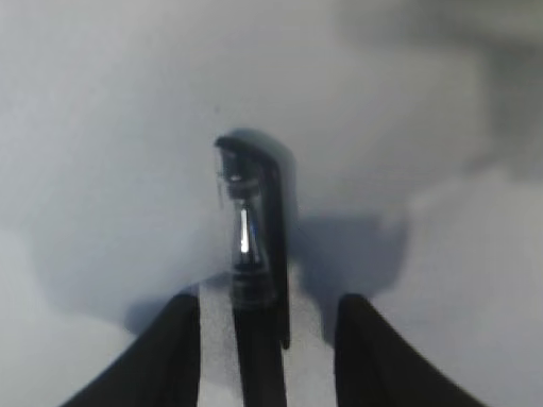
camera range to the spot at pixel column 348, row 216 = 12 cm.
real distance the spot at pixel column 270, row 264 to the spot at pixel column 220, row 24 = 5 cm.
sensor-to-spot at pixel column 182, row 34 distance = 10 cm.
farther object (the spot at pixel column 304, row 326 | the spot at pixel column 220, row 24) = The spot at pixel column 304, row 326.
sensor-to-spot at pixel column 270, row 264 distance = 11 cm.
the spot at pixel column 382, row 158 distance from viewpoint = 11 cm.
